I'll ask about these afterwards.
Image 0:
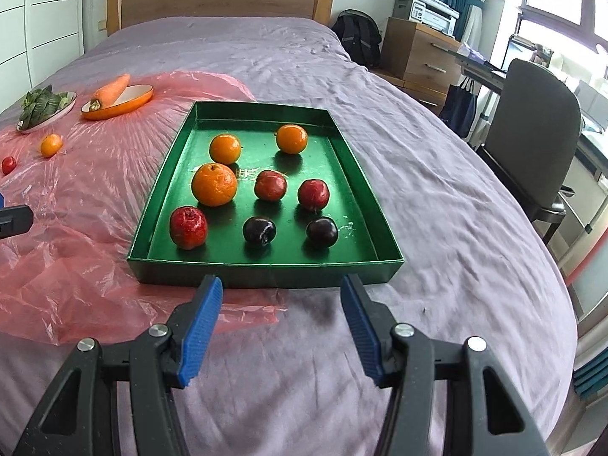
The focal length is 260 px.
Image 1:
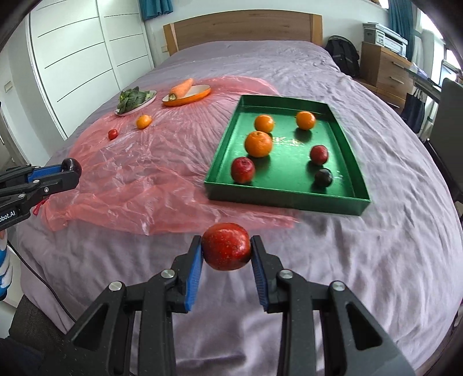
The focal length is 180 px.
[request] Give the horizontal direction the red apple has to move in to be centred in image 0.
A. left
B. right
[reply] B
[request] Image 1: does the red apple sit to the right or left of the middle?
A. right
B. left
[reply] A
